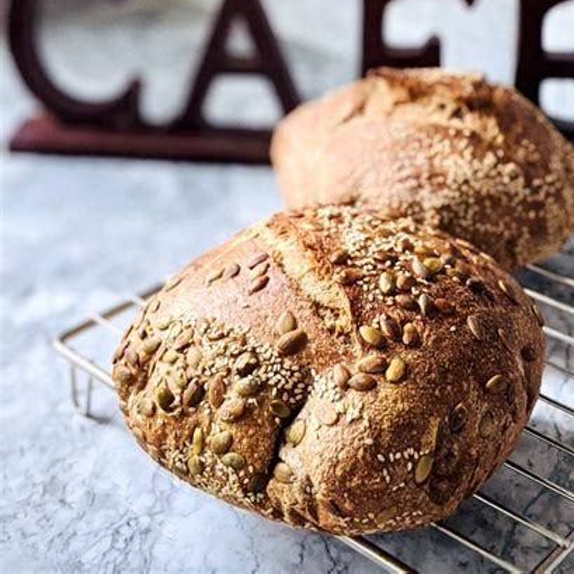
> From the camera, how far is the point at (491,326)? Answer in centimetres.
67.2
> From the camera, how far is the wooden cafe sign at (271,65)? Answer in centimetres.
96.0
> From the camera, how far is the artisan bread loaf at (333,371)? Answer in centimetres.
65.5
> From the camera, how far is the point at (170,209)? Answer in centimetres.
92.0
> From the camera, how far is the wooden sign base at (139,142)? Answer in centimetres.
97.4
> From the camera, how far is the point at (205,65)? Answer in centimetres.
96.4
